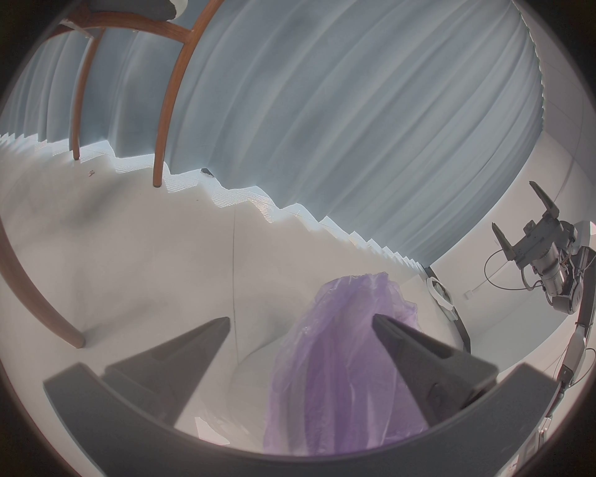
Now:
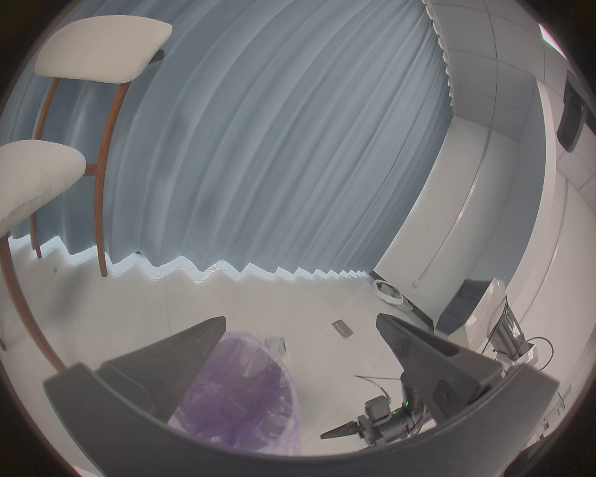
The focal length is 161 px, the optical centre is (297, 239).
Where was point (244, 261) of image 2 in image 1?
[326, 210]
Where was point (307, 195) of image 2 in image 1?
[416, 154]
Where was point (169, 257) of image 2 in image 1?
[243, 182]
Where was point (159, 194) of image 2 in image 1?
[257, 95]
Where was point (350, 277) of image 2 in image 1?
[408, 265]
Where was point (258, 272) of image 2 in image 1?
[332, 229]
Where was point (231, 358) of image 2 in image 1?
[354, 332]
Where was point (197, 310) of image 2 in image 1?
[269, 252]
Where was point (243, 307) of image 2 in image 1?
[320, 262]
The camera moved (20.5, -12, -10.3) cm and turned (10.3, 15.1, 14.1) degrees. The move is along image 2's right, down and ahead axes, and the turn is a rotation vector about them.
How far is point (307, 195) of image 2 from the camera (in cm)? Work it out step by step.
Same point in image 1: (416, 154)
Lens distortion: too large to triangulate
Depth by eye ~ 82.3 cm
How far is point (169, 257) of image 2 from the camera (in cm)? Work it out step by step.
Same point in image 1: (243, 182)
Lens distortion: too large to triangulate
Depth by eye ~ 59.4 cm
